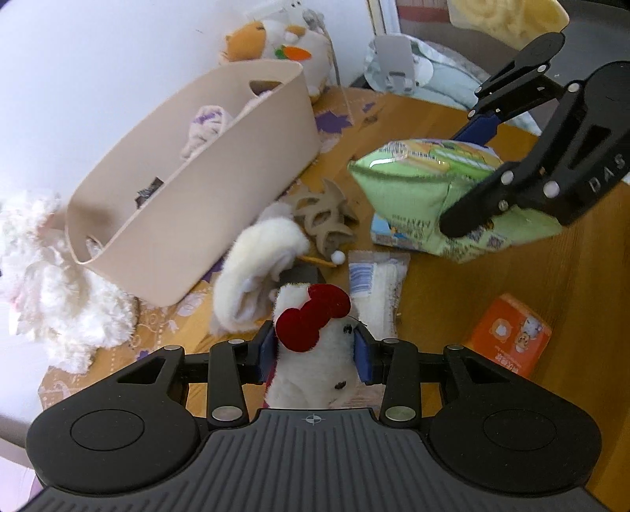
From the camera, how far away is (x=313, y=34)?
36.2 cm

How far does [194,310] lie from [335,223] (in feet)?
0.544

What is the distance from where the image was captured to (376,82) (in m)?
0.493

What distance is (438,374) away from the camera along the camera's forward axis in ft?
0.297

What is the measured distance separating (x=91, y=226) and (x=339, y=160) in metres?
0.328

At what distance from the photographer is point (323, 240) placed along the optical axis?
24.7cm

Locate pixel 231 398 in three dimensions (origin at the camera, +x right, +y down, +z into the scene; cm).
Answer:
(-2.2, 3.5, 6.8)

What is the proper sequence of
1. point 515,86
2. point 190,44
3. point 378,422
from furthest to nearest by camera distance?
1. point 190,44
2. point 515,86
3. point 378,422

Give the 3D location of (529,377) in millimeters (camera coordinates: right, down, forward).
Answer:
(163, 89, 169)

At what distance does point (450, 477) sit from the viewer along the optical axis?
1.57 inches

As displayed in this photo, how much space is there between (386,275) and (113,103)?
387mm

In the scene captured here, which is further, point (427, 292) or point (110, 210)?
point (110, 210)

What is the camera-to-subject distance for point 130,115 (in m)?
0.305

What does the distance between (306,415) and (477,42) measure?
79.7cm

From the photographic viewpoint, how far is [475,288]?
220mm

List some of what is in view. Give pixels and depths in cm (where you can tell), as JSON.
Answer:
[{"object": "clear packet", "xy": [374, 284]}, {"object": "orange box", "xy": [508, 335], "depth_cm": 16.0}, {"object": "beige storage bin", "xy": [196, 189], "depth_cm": 22.8}, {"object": "red bow", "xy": [315, 338], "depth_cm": 12.8}, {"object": "brown cardboard cutout", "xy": [326, 217], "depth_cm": 26.6}]

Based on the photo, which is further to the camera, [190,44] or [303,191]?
[190,44]

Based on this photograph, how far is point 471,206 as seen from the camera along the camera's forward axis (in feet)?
0.413
